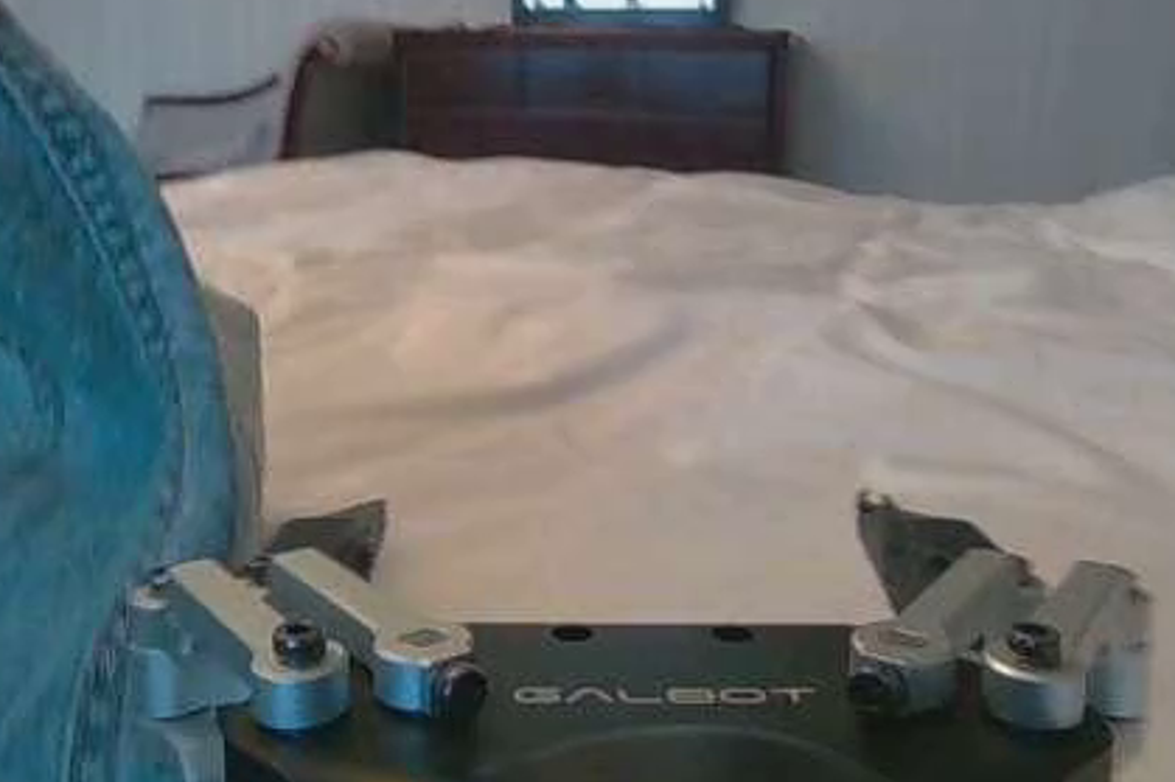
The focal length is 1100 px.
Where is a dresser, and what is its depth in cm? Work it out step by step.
Location: (677, 99)
Edges: (403, 91), (784, 101)
Apparent span = √((784 - 403)² + (101 - 91)²) = 381 px
Real span ≈ 112.6 cm
Depth = focal length × real span / apparent span = 1100 × 112.6 / 381 = 325.1 cm
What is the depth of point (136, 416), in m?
0.226
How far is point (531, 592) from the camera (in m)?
0.373
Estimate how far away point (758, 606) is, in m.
0.359
